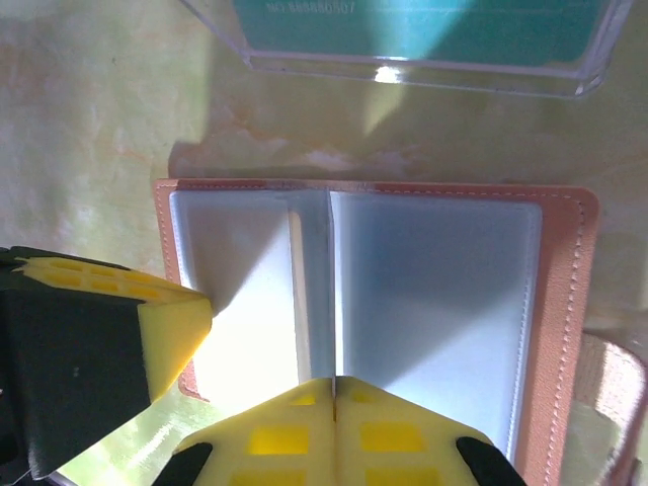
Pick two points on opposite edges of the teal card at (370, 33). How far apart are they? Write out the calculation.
Real size ≈ 9.2 cm
Edges: (244, 33), (591, 33)
Size in pixels = 591 - 244 = 347 px
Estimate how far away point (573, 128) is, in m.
0.099
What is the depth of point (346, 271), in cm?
13.0
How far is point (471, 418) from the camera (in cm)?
12.0
